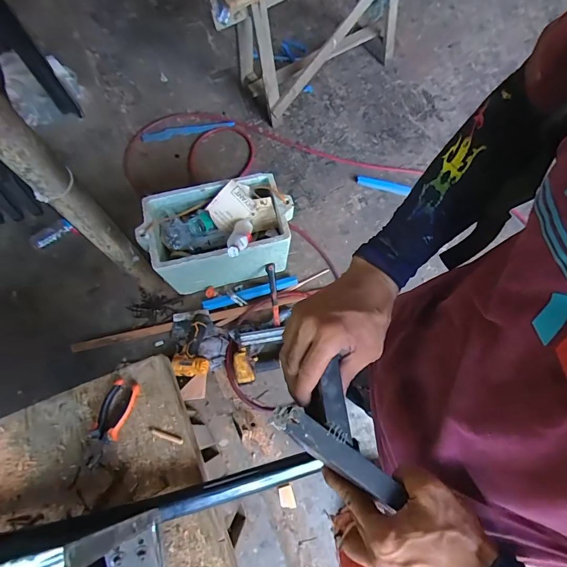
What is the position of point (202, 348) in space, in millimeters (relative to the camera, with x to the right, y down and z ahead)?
(-268, 217, 1192)

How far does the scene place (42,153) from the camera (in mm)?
656

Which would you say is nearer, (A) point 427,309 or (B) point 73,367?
(A) point 427,309

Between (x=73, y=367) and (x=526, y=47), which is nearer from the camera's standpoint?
(x=73, y=367)

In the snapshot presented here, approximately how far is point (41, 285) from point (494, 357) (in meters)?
1.44

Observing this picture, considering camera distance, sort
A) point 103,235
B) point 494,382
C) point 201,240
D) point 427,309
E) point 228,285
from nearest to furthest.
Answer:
point 494,382, point 427,309, point 103,235, point 201,240, point 228,285

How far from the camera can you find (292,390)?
359 mm

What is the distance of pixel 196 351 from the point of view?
1.18 metres

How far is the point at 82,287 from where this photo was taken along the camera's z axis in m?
1.30

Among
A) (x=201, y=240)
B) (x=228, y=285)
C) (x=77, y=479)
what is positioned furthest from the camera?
(x=228, y=285)

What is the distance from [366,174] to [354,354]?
122.3 centimetres

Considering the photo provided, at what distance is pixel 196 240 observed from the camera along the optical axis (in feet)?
3.60

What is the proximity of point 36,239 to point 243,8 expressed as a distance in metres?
1.07

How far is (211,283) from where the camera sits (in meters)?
1.25

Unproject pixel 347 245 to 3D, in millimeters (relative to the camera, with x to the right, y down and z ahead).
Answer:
(243, -145, 1365)

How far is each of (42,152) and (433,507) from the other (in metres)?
0.79

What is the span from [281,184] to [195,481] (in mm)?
1107

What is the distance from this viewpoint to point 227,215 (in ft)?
3.63

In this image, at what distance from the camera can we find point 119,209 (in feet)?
4.11

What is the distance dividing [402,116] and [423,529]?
158.6 cm

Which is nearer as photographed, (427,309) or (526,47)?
(427,309)

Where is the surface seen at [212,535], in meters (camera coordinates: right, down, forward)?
(-0.117, 0.414, 0.590)

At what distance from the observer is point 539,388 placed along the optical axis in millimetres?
221
